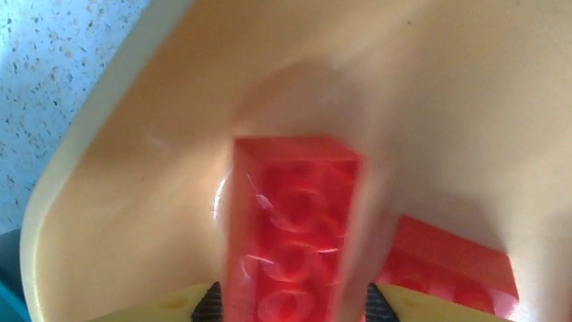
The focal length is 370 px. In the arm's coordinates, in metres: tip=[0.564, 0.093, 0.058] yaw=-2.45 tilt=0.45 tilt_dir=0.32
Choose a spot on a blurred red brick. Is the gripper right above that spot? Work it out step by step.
Blurred red brick: pixel (287, 256)
Where the gripper would land: (311, 276)
Error right in the image ≈ -0.006 m
Error up in the image ≈ 0.006 m
Image right, in the arm's axes = (cos(yaw), sin(yaw)) = (cos(-2.45), sin(-2.45)) = (-0.770, -0.638)
Image up, in the arm's axes = (-sin(yaw), cos(yaw)) = (0.638, -0.770)
Move = error right · image right + error up · image up = -0.006 · (-0.770, -0.638) + 0.006 · (0.638, -0.770) = (0.008, -0.001) m
Target = tip + move = (0.564, 0.093) + (0.008, -0.001) = (0.572, 0.092) m
Length of the move = √(0.008² + (-0.001)²) = 0.008 m
Lined up (within 0.02 m)? 0.008 < 0.02, so yes
